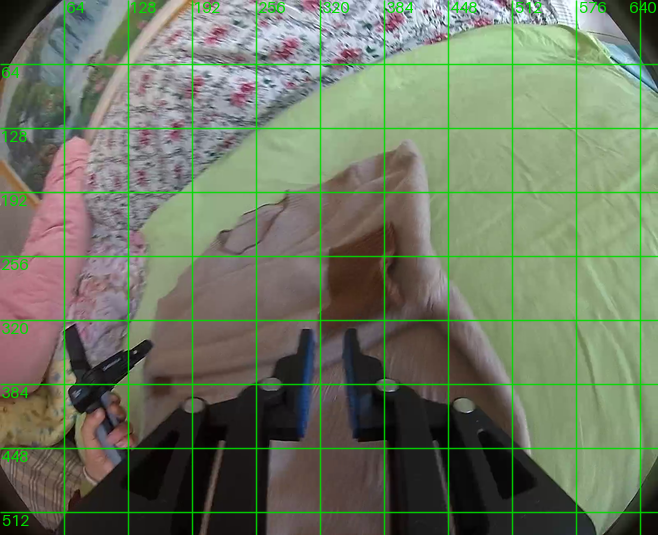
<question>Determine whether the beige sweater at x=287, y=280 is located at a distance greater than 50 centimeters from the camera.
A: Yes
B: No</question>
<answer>B</answer>
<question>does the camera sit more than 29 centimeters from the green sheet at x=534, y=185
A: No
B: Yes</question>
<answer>A</answer>
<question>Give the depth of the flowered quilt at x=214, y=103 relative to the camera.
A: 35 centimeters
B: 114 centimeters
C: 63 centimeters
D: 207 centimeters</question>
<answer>A</answer>
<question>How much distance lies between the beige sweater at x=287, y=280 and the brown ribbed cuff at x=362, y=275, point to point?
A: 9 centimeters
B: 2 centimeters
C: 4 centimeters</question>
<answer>A</answer>
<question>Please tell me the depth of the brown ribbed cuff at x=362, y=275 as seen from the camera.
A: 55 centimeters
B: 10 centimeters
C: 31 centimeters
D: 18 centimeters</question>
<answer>D</answer>
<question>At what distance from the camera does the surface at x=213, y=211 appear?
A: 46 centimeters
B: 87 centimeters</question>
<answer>A</answer>
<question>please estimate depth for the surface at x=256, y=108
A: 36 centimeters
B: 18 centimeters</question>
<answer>A</answer>
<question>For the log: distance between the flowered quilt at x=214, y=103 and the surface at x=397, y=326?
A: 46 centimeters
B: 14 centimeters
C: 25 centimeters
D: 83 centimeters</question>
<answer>A</answer>
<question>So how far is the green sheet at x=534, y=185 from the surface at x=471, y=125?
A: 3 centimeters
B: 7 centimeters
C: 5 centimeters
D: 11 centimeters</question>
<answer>D</answer>
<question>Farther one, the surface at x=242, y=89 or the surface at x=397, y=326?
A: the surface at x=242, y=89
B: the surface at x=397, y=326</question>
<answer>A</answer>
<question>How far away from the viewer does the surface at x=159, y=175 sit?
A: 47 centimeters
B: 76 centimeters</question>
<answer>A</answer>
